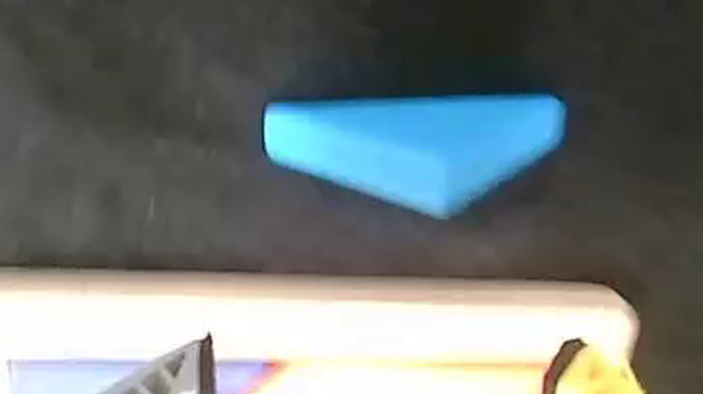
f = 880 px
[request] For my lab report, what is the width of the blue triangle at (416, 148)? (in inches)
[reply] 0.7 inches
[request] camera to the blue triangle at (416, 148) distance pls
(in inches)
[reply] 5.1 inches
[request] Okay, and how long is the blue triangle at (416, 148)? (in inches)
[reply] 1.7 inches
